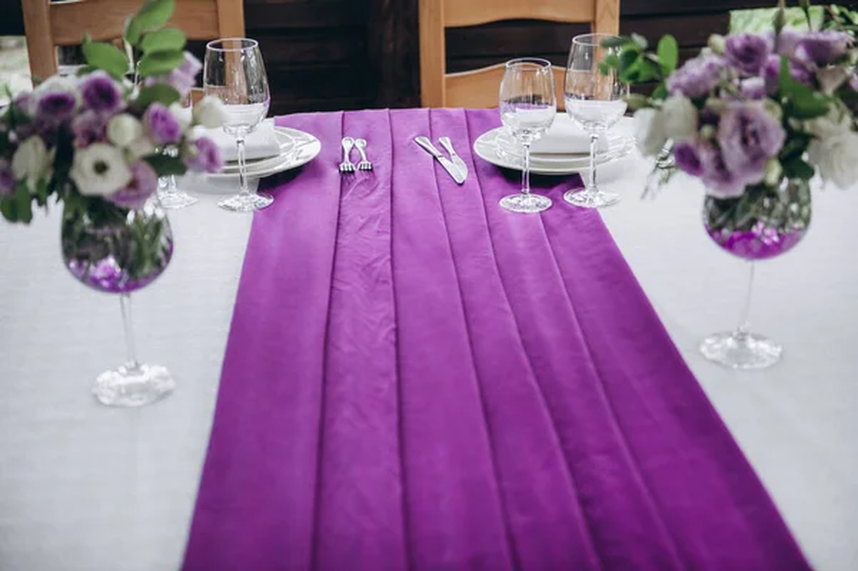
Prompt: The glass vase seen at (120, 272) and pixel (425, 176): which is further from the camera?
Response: pixel (425, 176)

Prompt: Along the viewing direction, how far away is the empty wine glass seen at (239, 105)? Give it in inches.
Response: 81.4

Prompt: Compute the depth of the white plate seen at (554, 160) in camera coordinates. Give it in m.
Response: 2.193

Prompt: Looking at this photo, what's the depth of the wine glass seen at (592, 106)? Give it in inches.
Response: 82.4

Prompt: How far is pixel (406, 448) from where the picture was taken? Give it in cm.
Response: 160.1

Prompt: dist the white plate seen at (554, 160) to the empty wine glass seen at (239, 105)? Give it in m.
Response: 0.431

